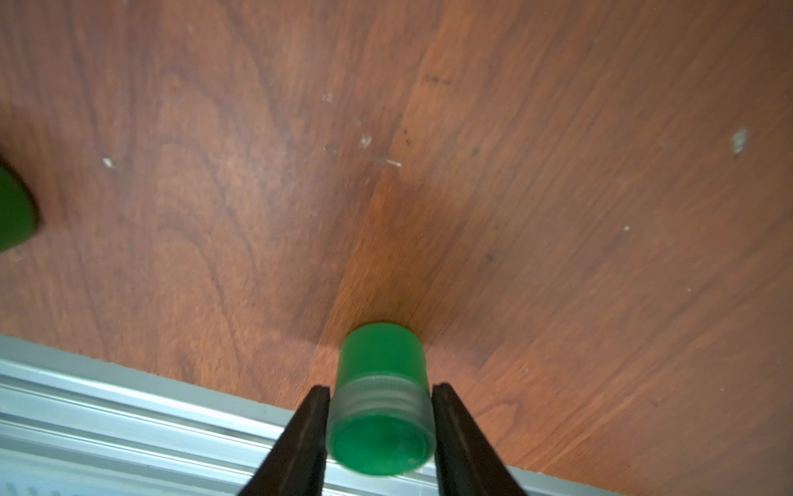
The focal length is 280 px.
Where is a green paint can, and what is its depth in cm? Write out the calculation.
Pixel: (381, 365)
Opposite edges: (331, 399), (430, 399)
Size in pixels = 430 - 331 = 99 px
Real size ≈ 3.1 cm
Depth = focal length · real size / size in pixels = 280 · 3.1 / 99 = 8.8 cm
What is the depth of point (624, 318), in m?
0.106
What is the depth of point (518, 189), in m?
0.083
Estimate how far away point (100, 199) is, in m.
0.082
